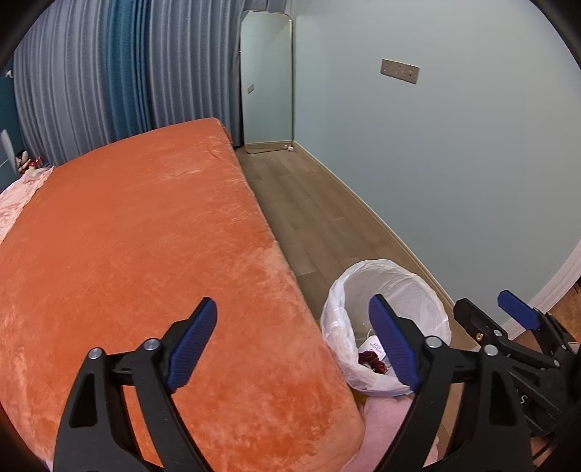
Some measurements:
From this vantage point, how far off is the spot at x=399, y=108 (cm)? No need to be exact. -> Roughly 89cm.
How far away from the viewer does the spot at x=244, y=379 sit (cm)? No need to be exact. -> Estimated at 28cm.
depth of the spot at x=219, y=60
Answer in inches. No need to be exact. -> Maybe 54in.
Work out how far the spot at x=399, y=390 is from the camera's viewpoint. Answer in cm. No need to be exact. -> Its depth is about 26cm.
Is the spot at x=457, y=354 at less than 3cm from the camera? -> No
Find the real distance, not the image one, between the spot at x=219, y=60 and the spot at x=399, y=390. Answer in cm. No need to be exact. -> Somewhere around 217cm.
